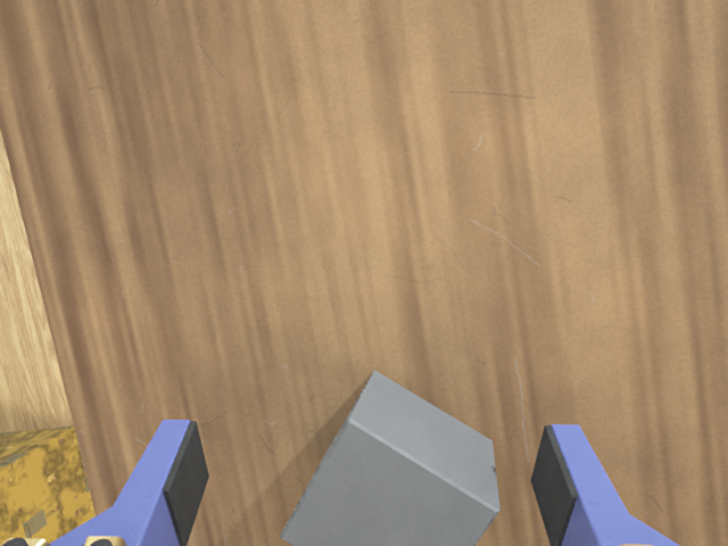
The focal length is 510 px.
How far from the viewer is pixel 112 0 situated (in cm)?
14.4

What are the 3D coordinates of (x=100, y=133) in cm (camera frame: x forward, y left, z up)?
(15.1, 7.8, 4.1)

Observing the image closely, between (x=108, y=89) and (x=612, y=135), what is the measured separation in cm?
13.8

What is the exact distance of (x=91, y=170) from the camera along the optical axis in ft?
0.503

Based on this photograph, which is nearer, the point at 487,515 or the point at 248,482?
the point at 487,515

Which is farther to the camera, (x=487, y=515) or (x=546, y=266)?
(x=546, y=266)

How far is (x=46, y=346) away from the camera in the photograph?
1.239m

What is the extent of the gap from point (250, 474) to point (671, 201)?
0.140m

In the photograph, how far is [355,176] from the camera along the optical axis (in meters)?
0.138

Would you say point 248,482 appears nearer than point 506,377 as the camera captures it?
No

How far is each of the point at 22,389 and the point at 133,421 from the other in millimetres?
1375

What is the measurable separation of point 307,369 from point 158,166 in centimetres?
7.3

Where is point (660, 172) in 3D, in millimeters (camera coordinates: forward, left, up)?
(124, -72, 24)

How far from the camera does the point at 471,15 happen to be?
127mm

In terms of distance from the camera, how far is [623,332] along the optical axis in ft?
0.430

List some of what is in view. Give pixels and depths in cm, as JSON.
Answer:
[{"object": "block", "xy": [398, 478], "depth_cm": 11.3}]

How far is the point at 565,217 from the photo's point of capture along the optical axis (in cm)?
13.0

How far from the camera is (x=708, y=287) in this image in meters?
0.126
